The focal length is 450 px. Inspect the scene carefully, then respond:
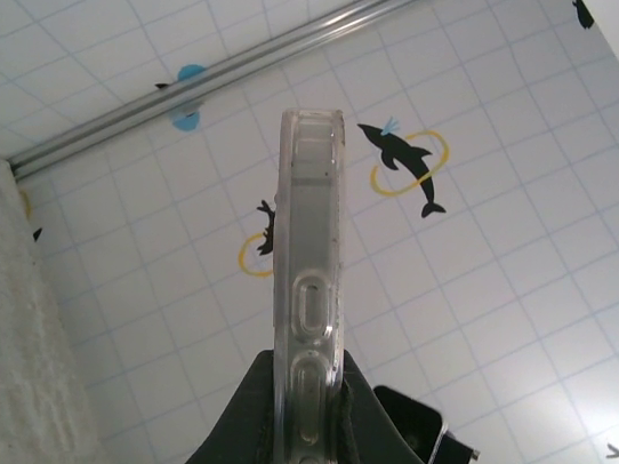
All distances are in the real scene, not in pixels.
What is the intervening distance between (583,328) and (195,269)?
23.19 inches

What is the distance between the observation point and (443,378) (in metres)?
0.67

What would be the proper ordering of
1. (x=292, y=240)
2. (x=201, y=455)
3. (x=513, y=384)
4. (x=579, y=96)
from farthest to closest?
(x=579, y=96), (x=513, y=384), (x=292, y=240), (x=201, y=455)

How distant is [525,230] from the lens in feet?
2.27

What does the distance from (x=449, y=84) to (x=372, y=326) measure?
1.323 feet

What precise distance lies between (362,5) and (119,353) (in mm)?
667

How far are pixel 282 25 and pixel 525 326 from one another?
586 mm

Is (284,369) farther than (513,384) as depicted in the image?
No

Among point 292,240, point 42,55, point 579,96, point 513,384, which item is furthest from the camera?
point 579,96

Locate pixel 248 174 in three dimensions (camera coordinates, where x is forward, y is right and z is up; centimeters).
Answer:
(70.9, -9.8, 9.2)

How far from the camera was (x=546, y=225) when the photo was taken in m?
0.69

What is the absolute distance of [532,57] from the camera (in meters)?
0.72

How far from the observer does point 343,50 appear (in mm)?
729

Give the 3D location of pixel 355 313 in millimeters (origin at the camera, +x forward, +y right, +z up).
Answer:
(682, 69, -123)

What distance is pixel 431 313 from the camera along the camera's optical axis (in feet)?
2.23

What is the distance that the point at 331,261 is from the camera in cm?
7.8

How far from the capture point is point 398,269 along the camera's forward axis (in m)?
0.69

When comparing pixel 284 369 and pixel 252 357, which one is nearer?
pixel 284 369

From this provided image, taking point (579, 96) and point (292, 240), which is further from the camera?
point (579, 96)

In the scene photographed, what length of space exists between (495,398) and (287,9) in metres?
0.65

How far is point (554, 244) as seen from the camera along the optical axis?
0.69 meters

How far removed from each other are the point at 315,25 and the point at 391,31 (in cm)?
12.8

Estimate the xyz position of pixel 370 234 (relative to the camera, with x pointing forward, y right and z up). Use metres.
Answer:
(0.695, 0.094, -0.004)
